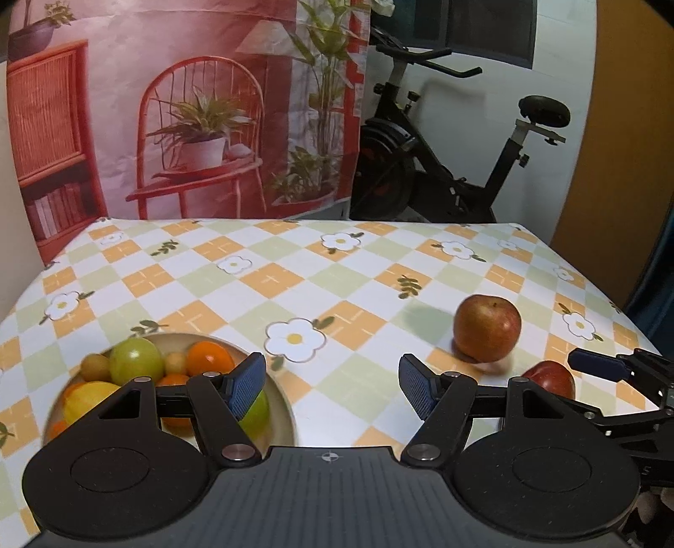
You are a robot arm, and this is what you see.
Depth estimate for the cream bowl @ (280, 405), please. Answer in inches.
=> roughly 8.0 inches
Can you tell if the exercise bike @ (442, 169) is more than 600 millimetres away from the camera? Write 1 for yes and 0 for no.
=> 1
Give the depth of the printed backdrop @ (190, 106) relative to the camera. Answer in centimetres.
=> roughly 68.6 centimetres
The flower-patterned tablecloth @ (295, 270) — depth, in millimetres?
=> roughly 384 millimetres
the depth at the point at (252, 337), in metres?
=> roughly 0.286 metres
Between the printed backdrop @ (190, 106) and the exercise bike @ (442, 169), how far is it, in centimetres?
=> roughly 84.2 centimetres
